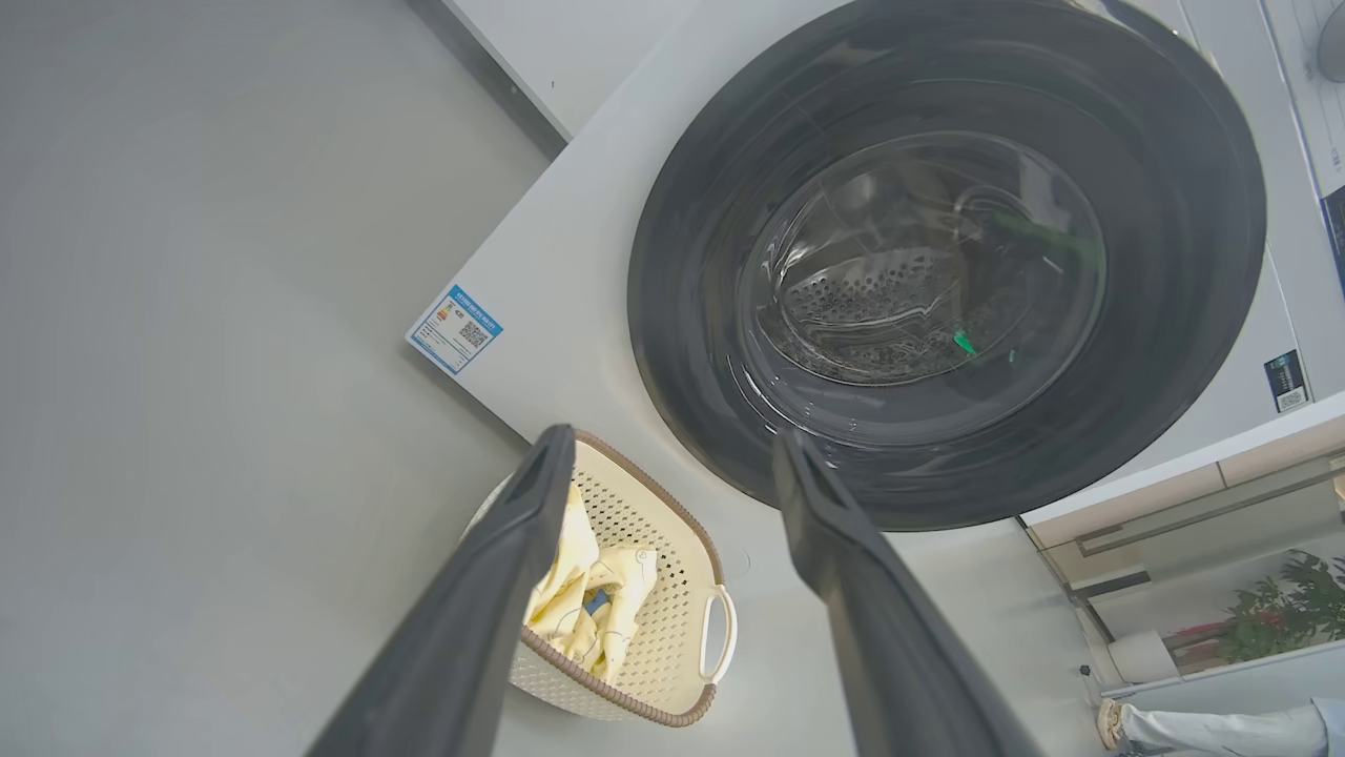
the blue sticker at (455, 332) distance to camera	21 inches
lens-to-basket at (660, 690) distance	21 inches
the basket at (660, 690)–the blue sticker at (455, 332) distance	17 inches
